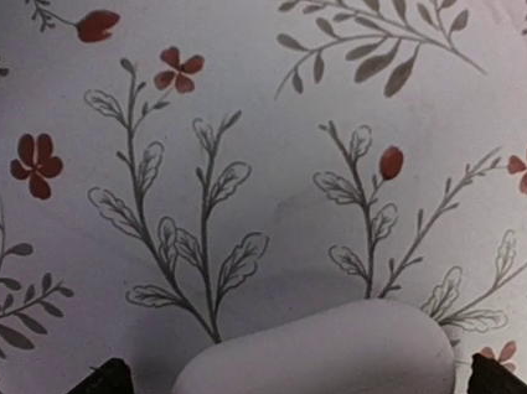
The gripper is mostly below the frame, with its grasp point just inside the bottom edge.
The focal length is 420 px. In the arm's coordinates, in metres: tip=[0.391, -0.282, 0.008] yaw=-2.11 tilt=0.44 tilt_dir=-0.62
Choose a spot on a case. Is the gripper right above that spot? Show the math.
Case: pixel (315, 388)
Going straight down, the gripper lands at: (301, 386)
Offset right in the image ≈ 0.003 m
Offset up in the image ≈ 0.007 m
Image right, in the arm's axes = (cos(yaw), sin(yaw)) = (cos(-2.11), sin(-2.11)) = (-0.513, -0.858)
Image up, in the arm's axes = (-sin(yaw), cos(yaw)) = (0.858, -0.513)
Move = offset right × image right + offset up × image up = 0.003 × (-0.513, -0.858) + 0.007 × (0.858, -0.513) = (0.004, -0.006) m
Target = tip + move = (0.391, -0.282) + (0.004, -0.006) = (0.395, -0.288) m
Distance to move = √(0.004² + (-0.006)²) = 0.007 m
Lined up (within 0.02 m)? 0.007 < 0.02, so yes
